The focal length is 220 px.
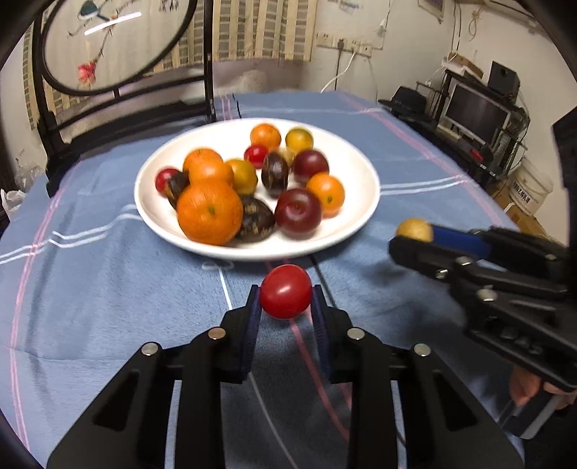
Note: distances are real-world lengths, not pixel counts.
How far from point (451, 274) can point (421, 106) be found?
124.9cm

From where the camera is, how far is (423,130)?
872 millimetres

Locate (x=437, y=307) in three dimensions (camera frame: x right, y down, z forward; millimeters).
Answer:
(131, 61, 151)

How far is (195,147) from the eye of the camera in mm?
263

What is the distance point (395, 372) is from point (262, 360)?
8.8 centimetres

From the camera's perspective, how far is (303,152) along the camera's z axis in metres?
0.217

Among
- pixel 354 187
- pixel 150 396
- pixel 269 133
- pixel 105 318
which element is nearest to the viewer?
pixel 150 396

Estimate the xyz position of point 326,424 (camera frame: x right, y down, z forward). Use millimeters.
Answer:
(25, 113, 97)

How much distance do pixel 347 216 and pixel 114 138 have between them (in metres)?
0.414

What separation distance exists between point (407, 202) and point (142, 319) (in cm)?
30.0

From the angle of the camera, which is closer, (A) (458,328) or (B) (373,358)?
(B) (373,358)

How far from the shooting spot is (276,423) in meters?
0.096

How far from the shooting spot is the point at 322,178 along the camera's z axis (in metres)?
0.188

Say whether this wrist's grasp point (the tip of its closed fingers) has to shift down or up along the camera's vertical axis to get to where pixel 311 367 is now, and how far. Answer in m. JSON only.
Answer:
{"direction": "down", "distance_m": 0.048}

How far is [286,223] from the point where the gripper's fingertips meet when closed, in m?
0.056

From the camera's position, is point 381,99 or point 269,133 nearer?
point 269,133

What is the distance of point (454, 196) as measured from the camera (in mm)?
264

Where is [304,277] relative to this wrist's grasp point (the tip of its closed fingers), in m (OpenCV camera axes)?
(0.010, -0.014, -0.014)

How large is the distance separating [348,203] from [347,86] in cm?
114.0

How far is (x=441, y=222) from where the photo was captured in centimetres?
22.7

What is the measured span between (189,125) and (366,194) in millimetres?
355

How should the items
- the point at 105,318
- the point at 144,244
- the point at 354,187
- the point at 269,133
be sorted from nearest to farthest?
the point at 105,318
the point at 144,244
the point at 354,187
the point at 269,133

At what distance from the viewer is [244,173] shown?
198mm

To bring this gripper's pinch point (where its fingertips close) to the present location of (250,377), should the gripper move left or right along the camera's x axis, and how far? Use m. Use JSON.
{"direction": "left", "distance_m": 0.021}

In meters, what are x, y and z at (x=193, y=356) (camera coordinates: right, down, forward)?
(-0.031, 0.041, 0.063)

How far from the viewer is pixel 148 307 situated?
0.137m

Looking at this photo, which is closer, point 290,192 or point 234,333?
point 234,333
